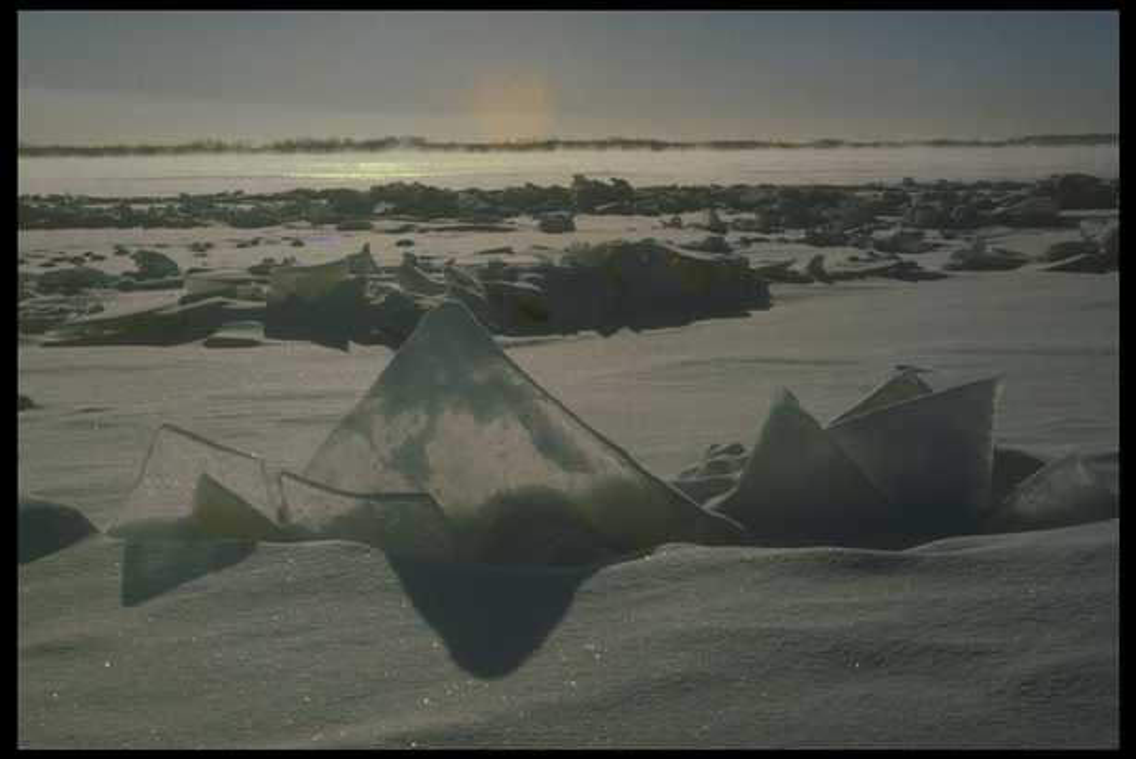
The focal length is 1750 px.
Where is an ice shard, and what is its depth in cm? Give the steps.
Location: (496, 450)
Opposite edges: (363, 398), (740, 539)
Apparent span = √((740 − 363)² + (539 − 398)²) = 403 px
Real span ≈ 85.0 cm
Distance from the camera = focal length × real span / apparent span = 1750 × 85.0 / 403 = 369.1 cm
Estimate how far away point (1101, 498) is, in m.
3.743
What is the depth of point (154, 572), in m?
3.477
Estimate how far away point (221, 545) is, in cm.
356.8
